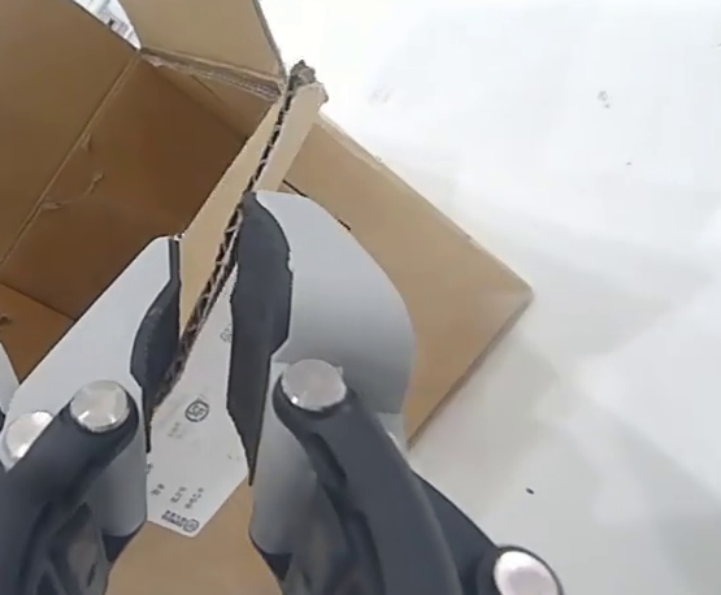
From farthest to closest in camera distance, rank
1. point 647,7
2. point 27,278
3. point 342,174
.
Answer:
point 27,278
point 647,7
point 342,174

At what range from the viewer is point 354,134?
479 millimetres

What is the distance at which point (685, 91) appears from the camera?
1.018 ft

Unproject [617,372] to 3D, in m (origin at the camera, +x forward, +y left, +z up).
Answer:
(0.276, -0.099, -0.030)

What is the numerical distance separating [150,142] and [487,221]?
233 millimetres

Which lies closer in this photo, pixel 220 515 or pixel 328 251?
pixel 328 251

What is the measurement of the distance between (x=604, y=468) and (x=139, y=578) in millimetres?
198

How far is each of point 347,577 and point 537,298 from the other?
25.7cm

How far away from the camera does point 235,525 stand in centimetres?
28.1

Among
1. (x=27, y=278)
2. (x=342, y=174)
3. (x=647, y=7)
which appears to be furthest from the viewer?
(x=27, y=278)

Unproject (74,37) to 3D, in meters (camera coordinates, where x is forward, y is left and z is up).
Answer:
(0.363, 0.183, 0.166)

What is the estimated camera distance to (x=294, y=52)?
627 mm

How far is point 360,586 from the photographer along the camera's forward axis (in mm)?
71

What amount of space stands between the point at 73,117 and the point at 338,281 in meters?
0.366

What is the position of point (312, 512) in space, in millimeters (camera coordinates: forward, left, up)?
(81, 7, -28)

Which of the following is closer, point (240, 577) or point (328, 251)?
point (328, 251)

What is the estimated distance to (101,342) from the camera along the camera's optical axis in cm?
9.5

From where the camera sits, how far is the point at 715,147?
28.8 centimetres

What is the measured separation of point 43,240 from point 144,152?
98mm

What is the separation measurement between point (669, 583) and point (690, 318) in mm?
95

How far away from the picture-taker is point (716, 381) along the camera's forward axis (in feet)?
0.819

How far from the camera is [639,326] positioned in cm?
27.8

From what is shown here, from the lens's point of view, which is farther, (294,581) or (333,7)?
(333,7)
